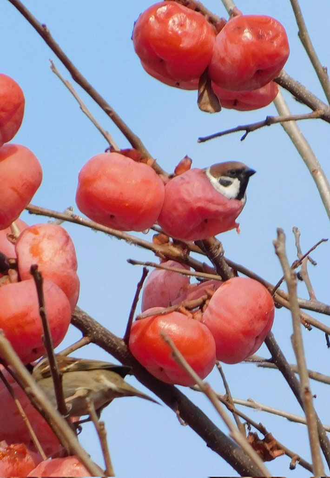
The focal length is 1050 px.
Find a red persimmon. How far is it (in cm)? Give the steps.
Pixel: (119, 192)
Endpoints: (79, 175), (160, 209)
Size in pixels = sqrt((160 - 79)^2 + (209 - 175)^2) = 88 px
Physical size: about 6.3 cm
Distance from the camera = focal length * physical size / size in pixels = 1050 * 6.3 / 88 = 75.2 cm
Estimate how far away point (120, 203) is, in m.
0.756
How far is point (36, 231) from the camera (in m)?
0.767
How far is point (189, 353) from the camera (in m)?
0.765
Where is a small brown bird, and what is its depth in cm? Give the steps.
Pixel: (86, 383)
Endpoints: (32, 375), (157, 402)
Size in pixels = sqrt((157 - 32)^2 + (402 - 375)^2) = 128 px
Physical size: about 11.2 cm
Distance from the camera = focal length * physical size / size in pixels = 1050 * 11.2 / 128 = 91.9 cm
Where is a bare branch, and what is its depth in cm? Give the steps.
Pixel: (262, 124)
Endpoints: (197, 139), (321, 111)
Size in pixels = sqrt((321 - 197)^2 + (139 - 111)^2) = 127 px
Physical size: about 9.9 cm
Distance from the camera = focal length * physical size / size in pixels = 1050 * 9.9 / 127 = 81.9 cm
